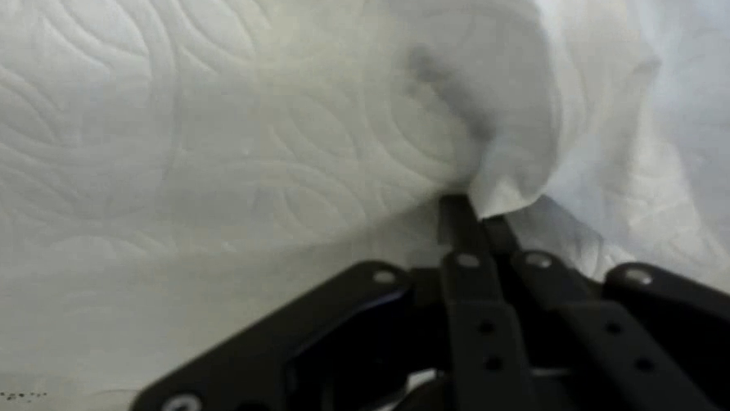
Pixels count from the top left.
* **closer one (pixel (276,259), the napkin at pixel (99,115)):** the napkin at pixel (99,115)
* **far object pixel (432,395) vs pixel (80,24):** pixel (80,24)
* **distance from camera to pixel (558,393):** 9.3 cm
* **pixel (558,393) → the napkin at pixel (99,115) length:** 12.6 cm
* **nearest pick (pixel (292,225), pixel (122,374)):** pixel (292,225)
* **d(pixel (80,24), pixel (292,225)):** 7.4 cm
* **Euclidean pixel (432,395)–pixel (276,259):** 9.7 cm
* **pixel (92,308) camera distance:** 19.2 cm
